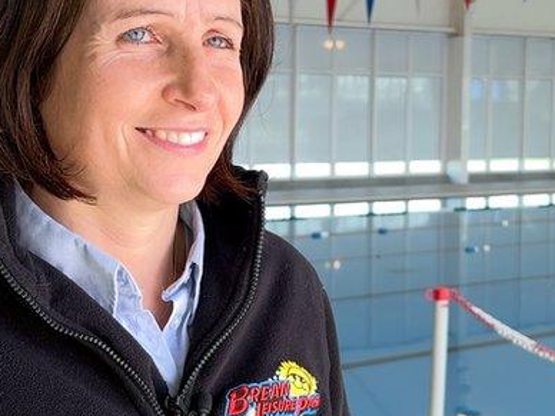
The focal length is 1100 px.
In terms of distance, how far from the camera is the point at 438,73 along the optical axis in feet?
65.4

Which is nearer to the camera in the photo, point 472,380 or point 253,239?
point 253,239

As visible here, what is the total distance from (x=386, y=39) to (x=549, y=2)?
12.1 ft

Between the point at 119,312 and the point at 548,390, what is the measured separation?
216 inches

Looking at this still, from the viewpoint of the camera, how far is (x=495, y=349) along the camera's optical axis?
7.31 m

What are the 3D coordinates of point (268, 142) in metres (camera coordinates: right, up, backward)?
(-0.15, 1.12, -18.55)

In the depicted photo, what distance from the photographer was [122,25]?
1113 millimetres

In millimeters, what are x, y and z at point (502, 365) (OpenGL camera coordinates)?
(1420, -991, -6905)

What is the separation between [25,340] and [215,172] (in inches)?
15.6

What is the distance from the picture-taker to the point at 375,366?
6.80m

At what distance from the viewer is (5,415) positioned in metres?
1.03

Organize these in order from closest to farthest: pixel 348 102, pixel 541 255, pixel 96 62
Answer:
pixel 96 62 < pixel 541 255 < pixel 348 102

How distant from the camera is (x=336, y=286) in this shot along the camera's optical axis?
948 cm

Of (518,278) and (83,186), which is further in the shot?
(518,278)

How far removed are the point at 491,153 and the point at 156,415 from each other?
67.2 feet

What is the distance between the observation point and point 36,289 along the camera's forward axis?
1.07 m

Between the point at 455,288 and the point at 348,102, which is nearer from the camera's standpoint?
the point at 455,288

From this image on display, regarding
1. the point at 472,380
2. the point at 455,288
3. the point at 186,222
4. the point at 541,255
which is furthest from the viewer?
the point at 541,255

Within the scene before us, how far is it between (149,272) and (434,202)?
1623 centimetres

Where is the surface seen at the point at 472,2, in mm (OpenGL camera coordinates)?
(3529, 3722, -19668)

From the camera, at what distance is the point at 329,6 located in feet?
58.5

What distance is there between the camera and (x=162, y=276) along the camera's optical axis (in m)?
1.29

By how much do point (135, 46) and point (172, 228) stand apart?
0.24m
